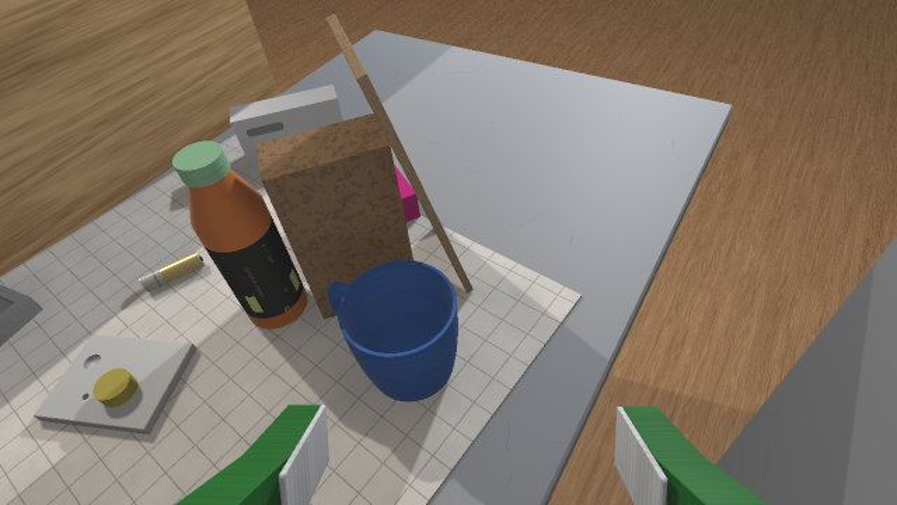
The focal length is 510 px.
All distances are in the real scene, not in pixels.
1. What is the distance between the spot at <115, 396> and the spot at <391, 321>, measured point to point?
about 198 mm
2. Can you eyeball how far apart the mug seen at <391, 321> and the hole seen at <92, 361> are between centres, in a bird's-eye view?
about 247 mm
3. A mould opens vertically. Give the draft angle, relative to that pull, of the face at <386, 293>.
about 4°
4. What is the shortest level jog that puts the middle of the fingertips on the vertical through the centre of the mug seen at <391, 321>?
about 146 mm
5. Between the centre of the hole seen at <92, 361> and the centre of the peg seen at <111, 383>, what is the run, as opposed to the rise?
about 43 mm
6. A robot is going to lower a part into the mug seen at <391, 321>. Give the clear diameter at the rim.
about 71 mm
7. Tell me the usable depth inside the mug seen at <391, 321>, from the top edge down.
about 68 mm
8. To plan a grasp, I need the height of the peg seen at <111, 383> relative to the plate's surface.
about 11 mm
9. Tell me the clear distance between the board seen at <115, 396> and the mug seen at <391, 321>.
about 118 mm
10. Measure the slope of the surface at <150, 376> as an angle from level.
about 0°
